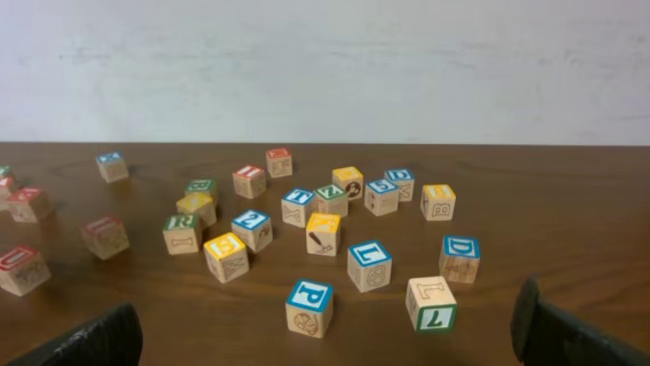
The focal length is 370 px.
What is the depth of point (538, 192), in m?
0.482
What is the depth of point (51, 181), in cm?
52.8
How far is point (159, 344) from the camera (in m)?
0.291
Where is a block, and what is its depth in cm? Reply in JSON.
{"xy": [309, 305], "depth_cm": 28.1}
